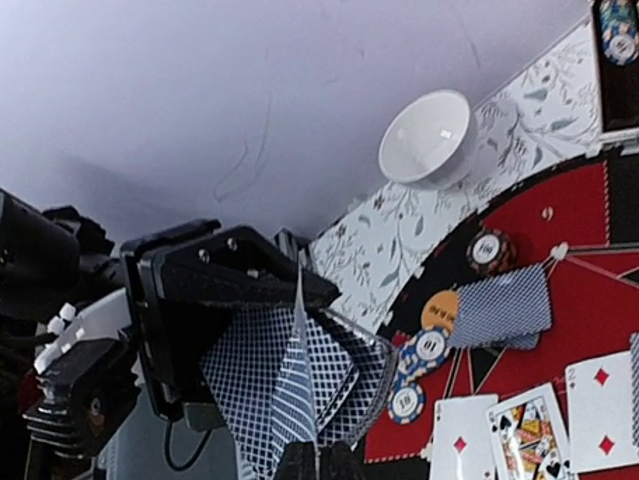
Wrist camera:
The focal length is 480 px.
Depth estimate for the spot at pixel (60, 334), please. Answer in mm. 184
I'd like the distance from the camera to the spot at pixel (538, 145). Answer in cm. 45.4
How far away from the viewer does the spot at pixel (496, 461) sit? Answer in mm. 332
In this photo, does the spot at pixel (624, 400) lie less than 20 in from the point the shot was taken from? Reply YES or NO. YES.
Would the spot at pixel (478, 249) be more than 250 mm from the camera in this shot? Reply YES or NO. YES.
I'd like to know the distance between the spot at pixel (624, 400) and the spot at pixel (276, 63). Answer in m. 0.495
